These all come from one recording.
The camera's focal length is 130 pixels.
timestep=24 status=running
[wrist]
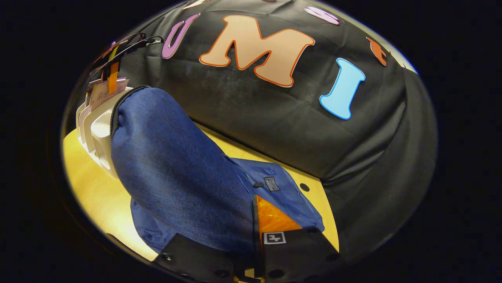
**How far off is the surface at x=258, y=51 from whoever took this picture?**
0.351 m.

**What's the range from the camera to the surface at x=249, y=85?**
0.437 m.

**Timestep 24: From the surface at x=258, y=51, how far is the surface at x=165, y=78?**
0.463 m.

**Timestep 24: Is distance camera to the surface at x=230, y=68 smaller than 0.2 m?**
No.

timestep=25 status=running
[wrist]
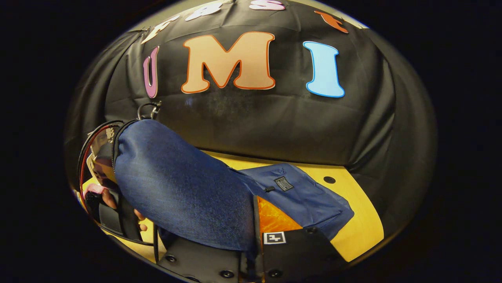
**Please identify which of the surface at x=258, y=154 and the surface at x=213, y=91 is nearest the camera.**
The surface at x=213, y=91.

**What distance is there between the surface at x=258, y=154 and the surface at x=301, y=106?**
0.295 m.

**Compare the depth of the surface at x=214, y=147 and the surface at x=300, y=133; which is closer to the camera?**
The surface at x=300, y=133.

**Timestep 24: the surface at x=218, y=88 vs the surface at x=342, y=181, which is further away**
The surface at x=342, y=181.

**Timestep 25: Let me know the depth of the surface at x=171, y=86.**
0.448 m.

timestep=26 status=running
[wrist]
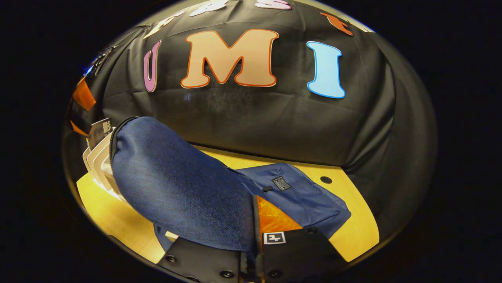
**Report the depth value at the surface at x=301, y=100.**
0.442 m.

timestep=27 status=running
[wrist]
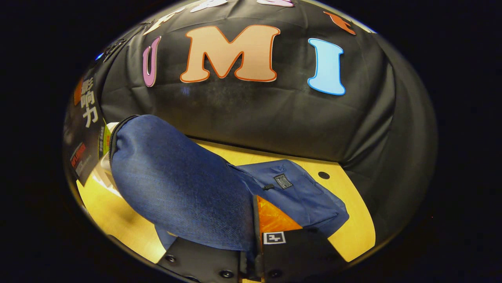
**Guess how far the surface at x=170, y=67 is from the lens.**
0.376 m.

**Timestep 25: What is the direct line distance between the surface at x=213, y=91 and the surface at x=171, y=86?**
0.229 m.

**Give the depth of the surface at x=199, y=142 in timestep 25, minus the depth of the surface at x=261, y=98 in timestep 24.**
0.128 m.

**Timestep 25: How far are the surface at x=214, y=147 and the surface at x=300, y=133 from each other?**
0.396 m.

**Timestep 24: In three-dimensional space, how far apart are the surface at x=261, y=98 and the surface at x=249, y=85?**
0.076 m.

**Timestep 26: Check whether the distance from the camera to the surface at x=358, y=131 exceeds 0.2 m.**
Yes.

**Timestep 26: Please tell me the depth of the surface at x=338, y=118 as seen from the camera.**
0.452 m.

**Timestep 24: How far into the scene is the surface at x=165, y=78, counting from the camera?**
0.436 m.

